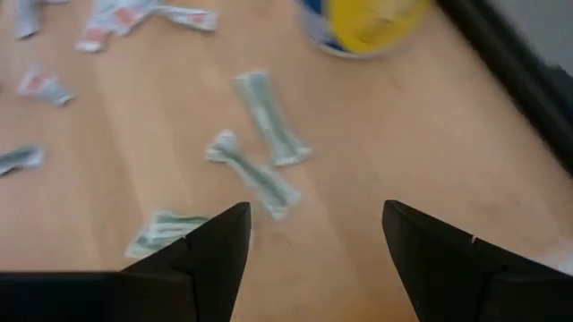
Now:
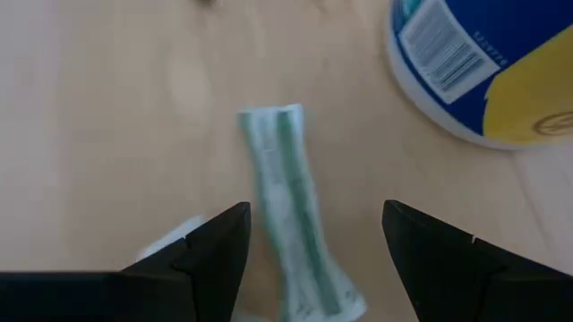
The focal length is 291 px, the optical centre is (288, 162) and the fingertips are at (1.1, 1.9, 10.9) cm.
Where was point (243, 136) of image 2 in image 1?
[236, 92]
